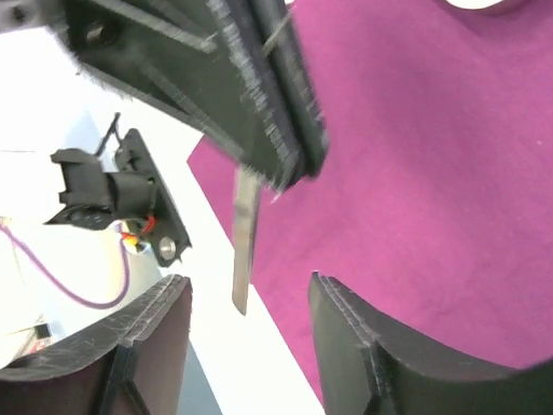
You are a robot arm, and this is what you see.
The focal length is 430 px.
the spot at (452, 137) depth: 12.7 inches
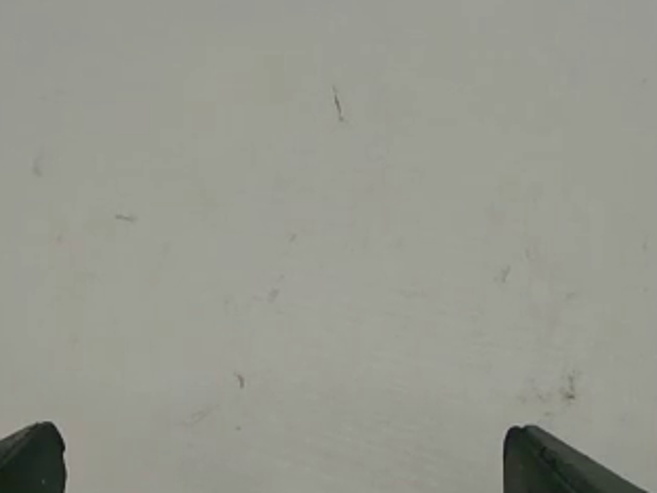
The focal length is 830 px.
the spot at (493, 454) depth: 8.8 inches
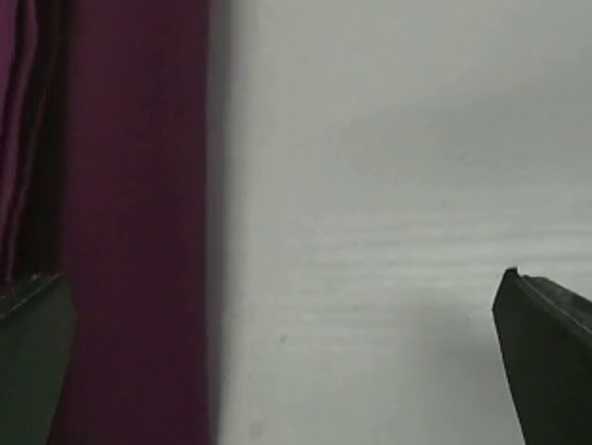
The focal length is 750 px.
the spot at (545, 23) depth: 8.7 inches
